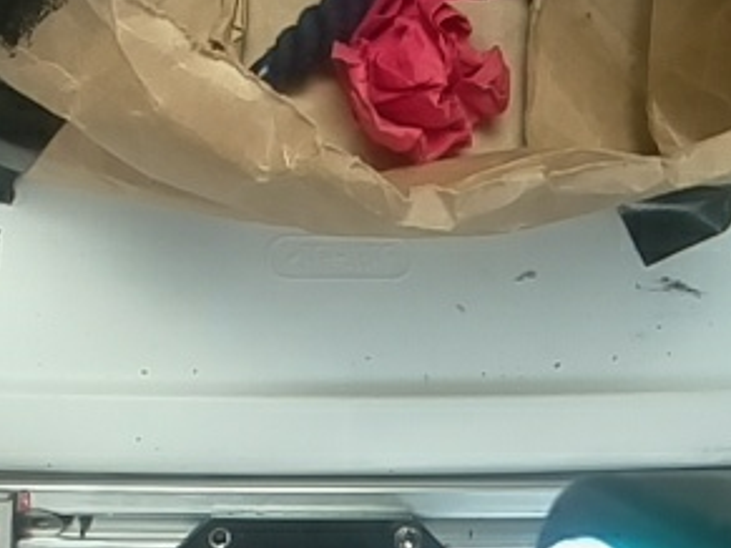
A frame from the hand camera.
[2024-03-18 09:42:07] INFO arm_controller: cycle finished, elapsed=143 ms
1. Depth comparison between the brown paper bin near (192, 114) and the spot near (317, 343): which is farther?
The spot near (317, 343) sits farther back.
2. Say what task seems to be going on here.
possibly picking items from a container
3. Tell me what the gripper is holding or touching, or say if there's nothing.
nothing that can be seen
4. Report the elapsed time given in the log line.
143 ms
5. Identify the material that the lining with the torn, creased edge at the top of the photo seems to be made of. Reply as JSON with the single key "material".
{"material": "brown paper"}
